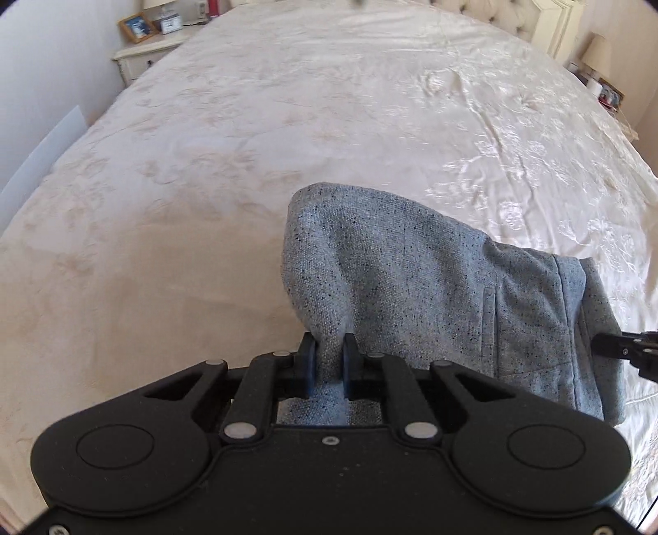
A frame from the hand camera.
- farther target (pixel (x=110, y=154), pixel (x=442, y=25)): pixel (x=442, y=25)
- range to the cream bedside table at (x=144, y=57) (inches): 40.1
- distant one of pixel (x=107, y=85), pixel (x=267, y=220): pixel (x=107, y=85)
- pixel (x=256, y=136) camera distance (inches): 17.4
- viewer distance to pixel (x=253, y=189) (inches): 15.0
- depth reading for pixel (x=495, y=201) (inches): 16.5
